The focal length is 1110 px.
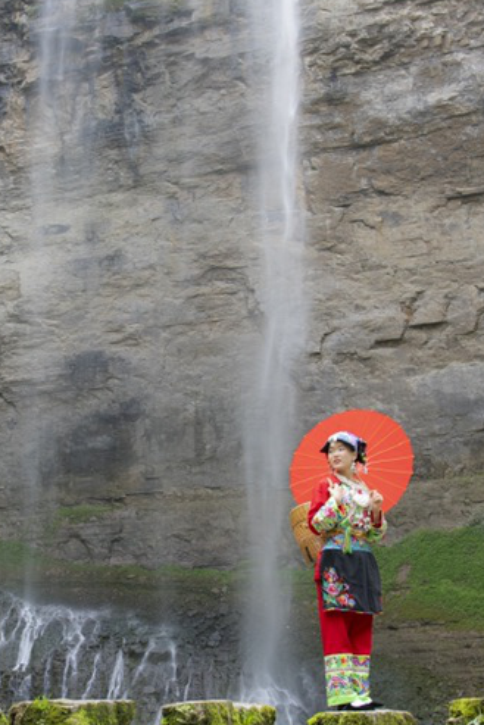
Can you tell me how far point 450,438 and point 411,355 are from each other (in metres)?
1.57

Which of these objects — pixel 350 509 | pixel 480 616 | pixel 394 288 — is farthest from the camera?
pixel 394 288

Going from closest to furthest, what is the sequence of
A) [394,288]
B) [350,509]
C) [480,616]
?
[350,509] < [480,616] < [394,288]

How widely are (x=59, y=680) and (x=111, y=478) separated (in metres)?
4.73

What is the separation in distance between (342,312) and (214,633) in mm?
6094

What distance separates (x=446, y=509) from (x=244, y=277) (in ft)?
17.2

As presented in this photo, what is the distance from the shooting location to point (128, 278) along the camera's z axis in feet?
64.3

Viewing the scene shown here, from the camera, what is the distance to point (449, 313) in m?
18.3

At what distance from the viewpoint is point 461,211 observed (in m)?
18.8

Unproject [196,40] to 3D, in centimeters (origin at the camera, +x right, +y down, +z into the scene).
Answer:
(-86, -591, 2050)

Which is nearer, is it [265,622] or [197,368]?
[265,622]

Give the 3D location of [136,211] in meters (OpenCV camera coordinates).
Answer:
(-1.92, -2.72, 19.96)

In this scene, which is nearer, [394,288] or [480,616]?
[480,616]

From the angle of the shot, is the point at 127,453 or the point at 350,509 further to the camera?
the point at 127,453

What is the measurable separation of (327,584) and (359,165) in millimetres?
12342

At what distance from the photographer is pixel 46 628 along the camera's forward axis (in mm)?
15592

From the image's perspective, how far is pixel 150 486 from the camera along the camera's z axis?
1846cm

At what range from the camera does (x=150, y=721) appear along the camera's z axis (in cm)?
1349

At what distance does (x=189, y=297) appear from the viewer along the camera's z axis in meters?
19.4

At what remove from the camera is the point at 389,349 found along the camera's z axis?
18.5m

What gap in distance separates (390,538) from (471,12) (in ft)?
29.3

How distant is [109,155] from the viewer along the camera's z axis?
2033cm

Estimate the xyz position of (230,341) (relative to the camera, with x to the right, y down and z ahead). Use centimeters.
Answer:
(-22, -35, 1899)
